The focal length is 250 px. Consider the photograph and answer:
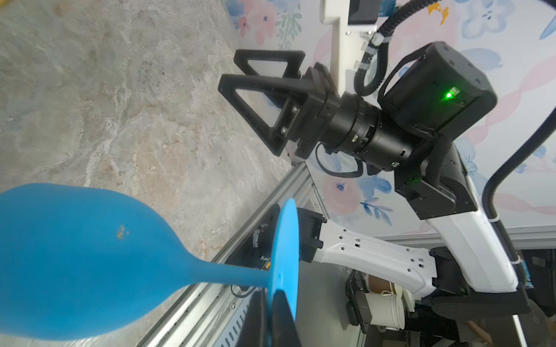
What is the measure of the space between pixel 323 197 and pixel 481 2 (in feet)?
1.84

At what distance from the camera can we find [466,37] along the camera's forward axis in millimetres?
486

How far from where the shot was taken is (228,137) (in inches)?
21.18

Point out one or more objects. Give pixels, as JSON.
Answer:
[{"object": "bright blue plastic wine glass", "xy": [51, 260]}]

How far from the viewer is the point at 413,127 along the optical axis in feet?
0.80

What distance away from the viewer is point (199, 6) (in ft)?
1.77

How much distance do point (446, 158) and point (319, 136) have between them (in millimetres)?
146

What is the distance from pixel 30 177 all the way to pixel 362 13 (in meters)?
0.38

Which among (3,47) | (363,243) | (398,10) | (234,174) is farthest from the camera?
(234,174)

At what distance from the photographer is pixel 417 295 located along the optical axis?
439 millimetres

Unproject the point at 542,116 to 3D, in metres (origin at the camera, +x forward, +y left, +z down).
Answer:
(0.488, -0.496, -0.103)

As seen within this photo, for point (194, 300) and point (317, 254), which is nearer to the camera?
point (194, 300)

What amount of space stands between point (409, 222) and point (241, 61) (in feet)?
2.11

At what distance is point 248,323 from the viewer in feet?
0.25

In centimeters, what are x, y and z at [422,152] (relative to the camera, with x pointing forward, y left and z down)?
(26.6, -15.0, -2.1)

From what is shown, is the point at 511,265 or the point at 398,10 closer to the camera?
the point at 398,10

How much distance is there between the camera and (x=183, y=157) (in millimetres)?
439

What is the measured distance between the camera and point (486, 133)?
21.22 inches
